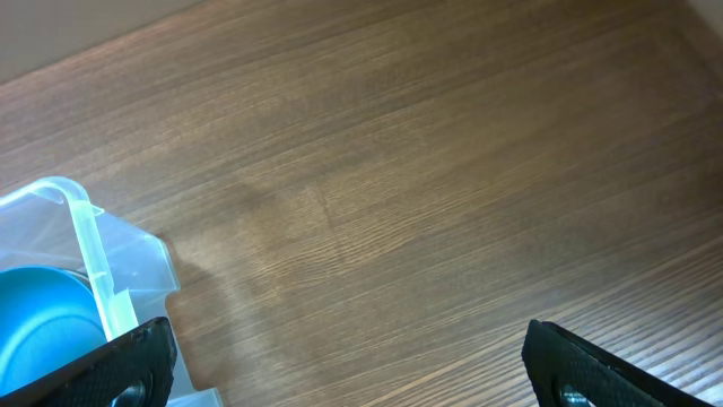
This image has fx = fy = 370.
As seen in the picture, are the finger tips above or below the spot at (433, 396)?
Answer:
In the picture, the finger tips are above the spot at (433, 396).
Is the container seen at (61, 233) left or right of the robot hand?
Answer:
Should be left.
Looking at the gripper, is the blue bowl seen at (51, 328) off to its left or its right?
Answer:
Pretty sure it's left.
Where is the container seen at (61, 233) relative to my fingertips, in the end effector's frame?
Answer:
It's 256 mm left, 83 mm down and 198 mm forward.
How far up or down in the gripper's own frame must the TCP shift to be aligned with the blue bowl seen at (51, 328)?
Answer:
The up/down move of the end effector in its own frame that lines it up with the blue bowl seen at (51, 328) is 179 mm down.
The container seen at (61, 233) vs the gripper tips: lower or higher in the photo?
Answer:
In the photo, the container seen at (61, 233) appears higher than the gripper tips.
